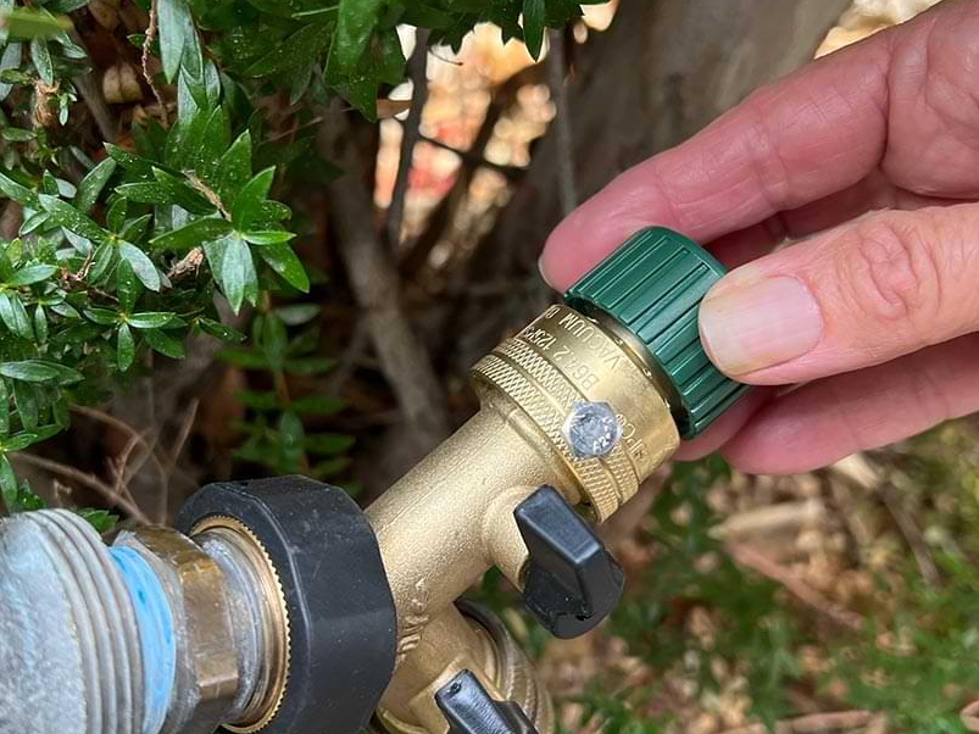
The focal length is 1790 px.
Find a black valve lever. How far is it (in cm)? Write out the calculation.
Pixel: (565, 566)
Edge pixels: (538, 489), (587, 632)
Span in pixels = sqrt((587 - 538)^2 + (632 - 489)^2) = 151 px
Actual span ≈ 2.4 cm
Depth = focal length * actual span / span in pixels = 1790 * 2.4 / 151 = 28.5 cm
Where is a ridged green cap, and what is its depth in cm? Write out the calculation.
Pixel: (662, 317)
Edge pixels: (626, 240), (713, 420)
Span in pixels = sqrt((713 - 626)^2 + (420 - 240)^2) = 200 px
Actual span ≈ 3.5 cm
Depth = focal length * actual span / span in pixels = 1790 * 3.5 / 200 = 31.3 cm
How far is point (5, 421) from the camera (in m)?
0.29
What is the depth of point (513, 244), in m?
0.45
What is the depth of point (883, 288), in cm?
30.9
